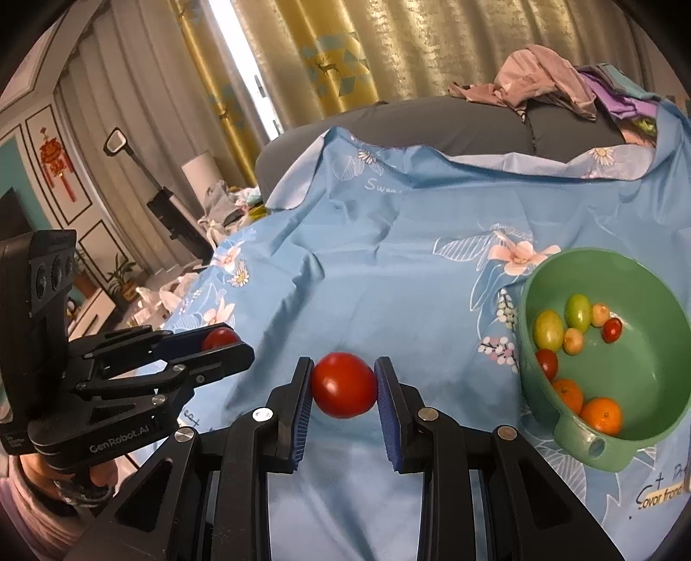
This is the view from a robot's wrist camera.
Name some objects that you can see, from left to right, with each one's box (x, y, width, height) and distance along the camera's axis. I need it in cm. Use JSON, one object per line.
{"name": "green potted plant", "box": [108, 254, 29, 49], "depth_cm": 167.6}
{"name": "white plastic bag", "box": [158, 272, 41, 40], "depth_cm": 67.4}
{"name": "blue floral cloth", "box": [166, 104, 525, 457], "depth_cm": 35.2}
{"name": "gray sofa", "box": [255, 96, 369, 105], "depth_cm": 47.3}
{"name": "green tomato", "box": [533, 309, 31, 44], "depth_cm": 19.5}

